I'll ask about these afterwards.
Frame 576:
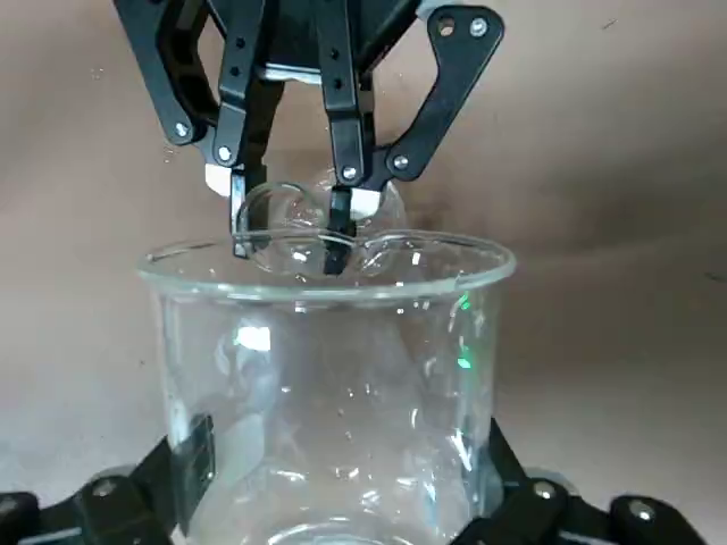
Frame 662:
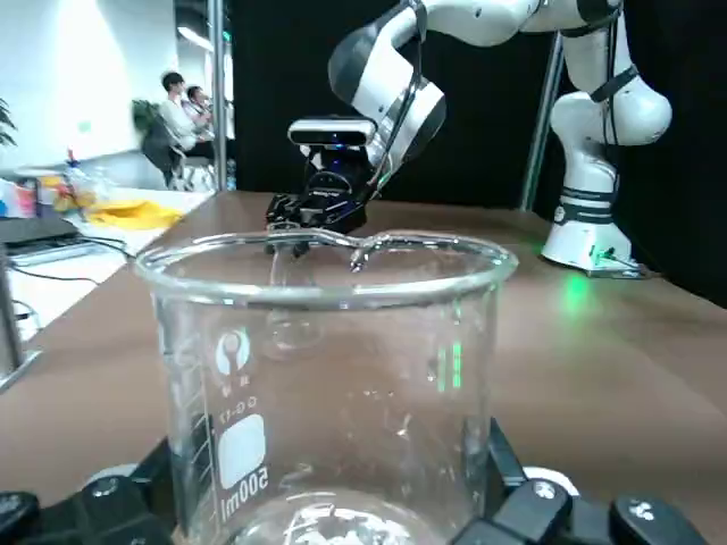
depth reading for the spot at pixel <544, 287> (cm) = 90.5
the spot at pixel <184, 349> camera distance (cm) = 11.7
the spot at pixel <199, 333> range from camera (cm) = 11.7
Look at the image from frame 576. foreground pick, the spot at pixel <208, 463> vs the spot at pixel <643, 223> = spot at pixel <208, 463>
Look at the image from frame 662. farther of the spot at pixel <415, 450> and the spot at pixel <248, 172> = spot at pixel <248, 172>
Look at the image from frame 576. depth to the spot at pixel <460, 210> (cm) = 33.8
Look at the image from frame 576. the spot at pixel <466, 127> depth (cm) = 33.4
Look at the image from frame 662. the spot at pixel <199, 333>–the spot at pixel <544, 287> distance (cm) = 89.0
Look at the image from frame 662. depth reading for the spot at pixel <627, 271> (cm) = 101.6
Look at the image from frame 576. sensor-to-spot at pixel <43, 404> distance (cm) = 37.1
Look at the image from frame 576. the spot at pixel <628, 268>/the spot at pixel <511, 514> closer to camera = spot at pixel <511, 514>
